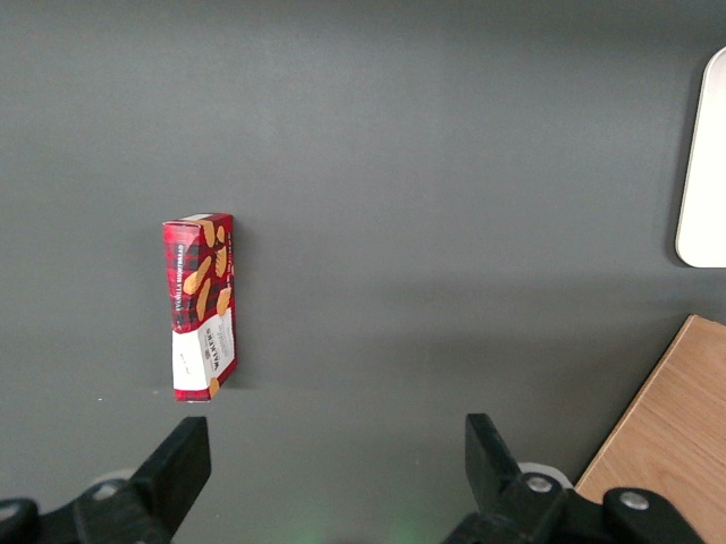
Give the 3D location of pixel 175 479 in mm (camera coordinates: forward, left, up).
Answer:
(115, 50, -53)

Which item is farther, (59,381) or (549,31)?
(59,381)

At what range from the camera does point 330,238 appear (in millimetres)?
542

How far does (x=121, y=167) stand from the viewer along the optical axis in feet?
1.689

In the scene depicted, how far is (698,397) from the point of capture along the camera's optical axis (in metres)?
0.511

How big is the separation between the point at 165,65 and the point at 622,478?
2.515 feet

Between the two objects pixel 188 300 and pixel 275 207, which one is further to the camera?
pixel 275 207

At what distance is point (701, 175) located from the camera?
0.527 meters

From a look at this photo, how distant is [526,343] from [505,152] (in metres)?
0.249

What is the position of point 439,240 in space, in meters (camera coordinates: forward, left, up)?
(0.545, -0.091, 0.046)

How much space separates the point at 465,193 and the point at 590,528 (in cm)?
47.1

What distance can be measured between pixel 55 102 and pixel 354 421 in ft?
1.744

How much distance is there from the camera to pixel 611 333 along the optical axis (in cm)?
57.8

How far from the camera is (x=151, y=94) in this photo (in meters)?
0.498

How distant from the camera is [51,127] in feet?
1.654

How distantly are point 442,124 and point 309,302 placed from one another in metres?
0.270

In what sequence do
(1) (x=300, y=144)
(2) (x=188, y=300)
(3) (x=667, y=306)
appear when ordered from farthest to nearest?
(3) (x=667, y=306), (1) (x=300, y=144), (2) (x=188, y=300)

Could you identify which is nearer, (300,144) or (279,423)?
(300,144)

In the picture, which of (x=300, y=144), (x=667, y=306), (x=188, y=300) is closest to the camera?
(x=188, y=300)

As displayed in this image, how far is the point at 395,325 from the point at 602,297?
271mm

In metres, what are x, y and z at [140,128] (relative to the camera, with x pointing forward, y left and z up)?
(0.506, 0.262, 0.173)

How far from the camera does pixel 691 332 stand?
1.821 feet

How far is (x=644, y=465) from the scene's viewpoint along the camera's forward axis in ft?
1.765
